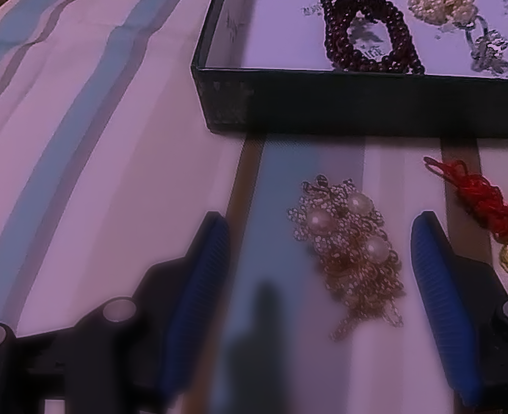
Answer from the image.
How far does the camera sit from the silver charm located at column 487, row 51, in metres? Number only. 0.197
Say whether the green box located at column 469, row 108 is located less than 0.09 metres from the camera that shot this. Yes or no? No.
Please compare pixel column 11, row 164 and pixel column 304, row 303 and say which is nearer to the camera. pixel column 304, row 303
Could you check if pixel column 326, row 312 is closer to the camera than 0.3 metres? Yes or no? Yes.
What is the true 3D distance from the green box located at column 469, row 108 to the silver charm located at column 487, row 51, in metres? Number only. 0.064
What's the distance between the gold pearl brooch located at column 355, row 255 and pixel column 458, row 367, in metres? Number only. 0.073
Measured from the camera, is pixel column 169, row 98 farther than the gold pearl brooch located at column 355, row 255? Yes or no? Yes.
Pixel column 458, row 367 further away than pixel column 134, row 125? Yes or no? No.
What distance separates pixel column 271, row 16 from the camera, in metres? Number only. 0.232
